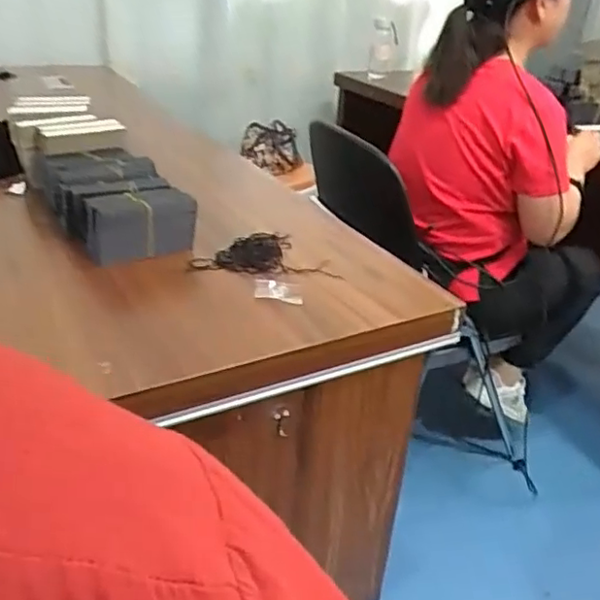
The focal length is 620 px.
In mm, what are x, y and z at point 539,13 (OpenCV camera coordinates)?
(447, -536, 1155)

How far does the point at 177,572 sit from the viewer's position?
0.165m

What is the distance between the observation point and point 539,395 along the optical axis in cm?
190.5

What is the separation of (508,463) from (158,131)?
4.170 feet

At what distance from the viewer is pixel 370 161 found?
5.023ft

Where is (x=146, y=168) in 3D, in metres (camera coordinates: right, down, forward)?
(-0.241, -0.206, 0.970)

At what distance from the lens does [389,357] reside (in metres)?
0.750

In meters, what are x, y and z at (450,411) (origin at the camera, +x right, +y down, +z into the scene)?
(0.440, 0.326, 1.813)

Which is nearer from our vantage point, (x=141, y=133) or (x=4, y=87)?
(x=141, y=133)

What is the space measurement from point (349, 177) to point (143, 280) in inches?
36.62

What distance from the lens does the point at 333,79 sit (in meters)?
2.540

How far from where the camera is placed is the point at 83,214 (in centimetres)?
86.3

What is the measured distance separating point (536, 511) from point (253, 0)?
2074 mm

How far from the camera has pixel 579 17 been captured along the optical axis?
98.48 inches

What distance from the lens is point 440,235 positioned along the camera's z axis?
129.8cm

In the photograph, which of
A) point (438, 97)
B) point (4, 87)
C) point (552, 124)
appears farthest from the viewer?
point (4, 87)

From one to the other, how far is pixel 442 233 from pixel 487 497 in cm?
71.8

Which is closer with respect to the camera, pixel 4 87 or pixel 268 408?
pixel 268 408

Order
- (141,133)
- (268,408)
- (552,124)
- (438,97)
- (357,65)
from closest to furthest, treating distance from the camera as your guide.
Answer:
(268,408) → (552,124) → (438,97) → (141,133) → (357,65)

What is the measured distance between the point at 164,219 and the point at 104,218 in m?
0.102

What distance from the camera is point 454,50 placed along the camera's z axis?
117.5cm

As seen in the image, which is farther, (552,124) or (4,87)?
(4,87)

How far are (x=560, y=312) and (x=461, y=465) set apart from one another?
49.1 centimetres
